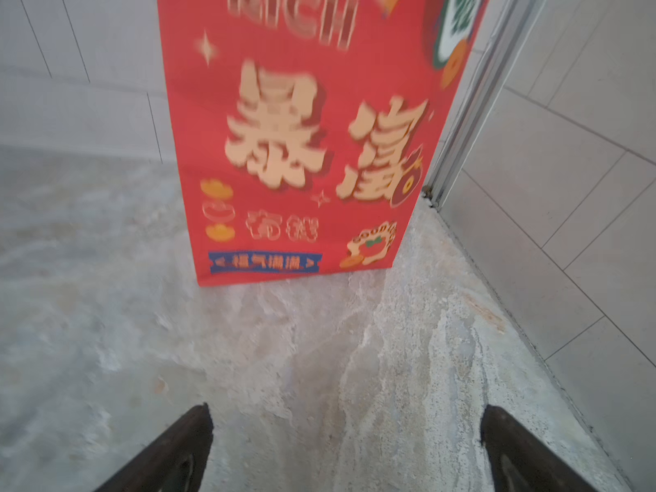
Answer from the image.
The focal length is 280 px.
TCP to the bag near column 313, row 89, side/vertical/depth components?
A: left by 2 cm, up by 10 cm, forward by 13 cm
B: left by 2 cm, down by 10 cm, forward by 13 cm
A: left by 2 cm, up by 10 cm, forward by 13 cm
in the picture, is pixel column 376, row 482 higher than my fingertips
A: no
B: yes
A: no
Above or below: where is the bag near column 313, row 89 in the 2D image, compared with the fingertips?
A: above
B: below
A: above
